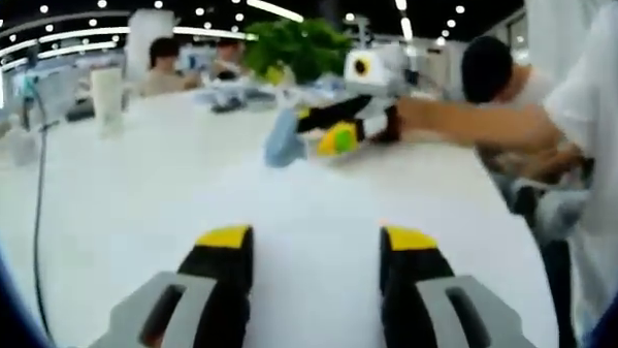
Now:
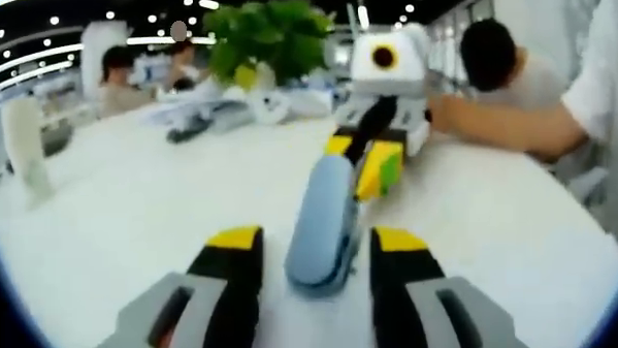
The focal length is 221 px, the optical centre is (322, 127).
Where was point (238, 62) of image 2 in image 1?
[268, 63]
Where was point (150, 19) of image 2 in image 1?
[197, 11]
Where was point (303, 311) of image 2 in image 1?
[254, 170]
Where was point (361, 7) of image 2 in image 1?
[405, 19]
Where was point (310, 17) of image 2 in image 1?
[326, 32]
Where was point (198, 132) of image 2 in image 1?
[234, 109]
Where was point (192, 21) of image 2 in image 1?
[239, 17]
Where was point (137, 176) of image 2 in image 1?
[189, 126]
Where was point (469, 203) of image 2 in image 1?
[379, 158]
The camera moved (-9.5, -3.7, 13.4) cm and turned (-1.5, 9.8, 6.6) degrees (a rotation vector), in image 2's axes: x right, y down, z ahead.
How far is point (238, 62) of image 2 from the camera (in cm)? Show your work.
Same point in image 1: (268, 63)
Lens distortion: too large to triangulate
Depth by eye ≈ 43.1 cm
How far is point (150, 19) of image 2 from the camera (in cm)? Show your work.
Same point in image 1: (197, 11)
Lens distortion: too large to triangulate
Depth by eye ≈ 371.0 cm
